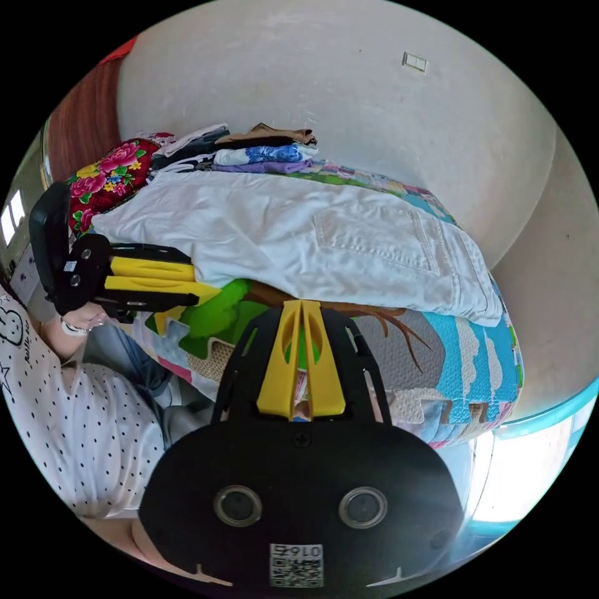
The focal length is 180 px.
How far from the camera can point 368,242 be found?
342 mm

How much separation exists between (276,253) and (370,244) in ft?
0.634

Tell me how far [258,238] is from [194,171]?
81.5 cm

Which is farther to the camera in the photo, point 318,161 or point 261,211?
point 318,161

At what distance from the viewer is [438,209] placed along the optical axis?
0.685 meters

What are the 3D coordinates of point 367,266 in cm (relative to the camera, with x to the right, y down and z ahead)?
(11.6, -7.3, 30.0)

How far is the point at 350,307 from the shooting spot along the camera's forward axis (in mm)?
266

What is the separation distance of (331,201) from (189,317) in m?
0.456

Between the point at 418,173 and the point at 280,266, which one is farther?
the point at 418,173

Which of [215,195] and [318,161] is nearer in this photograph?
[215,195]

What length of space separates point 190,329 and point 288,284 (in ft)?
0.566

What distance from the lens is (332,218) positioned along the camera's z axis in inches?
15.47

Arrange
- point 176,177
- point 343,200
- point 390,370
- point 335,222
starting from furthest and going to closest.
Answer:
point 176,177
point 343,200
point 335,222
point 390,370

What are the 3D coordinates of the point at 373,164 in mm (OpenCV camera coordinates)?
(472, -950, 894)

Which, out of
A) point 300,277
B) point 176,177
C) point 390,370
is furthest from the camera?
point 176,177

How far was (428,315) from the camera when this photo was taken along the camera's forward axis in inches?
10.77

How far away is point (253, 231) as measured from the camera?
346 millimetres

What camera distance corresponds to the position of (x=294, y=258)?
29.5 centimetres

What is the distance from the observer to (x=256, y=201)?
0.433m

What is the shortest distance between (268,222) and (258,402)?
386mm

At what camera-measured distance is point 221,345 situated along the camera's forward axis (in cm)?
23.3

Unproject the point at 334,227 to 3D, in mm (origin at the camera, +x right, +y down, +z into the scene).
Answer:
(70, -178, 368)

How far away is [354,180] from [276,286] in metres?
0.820
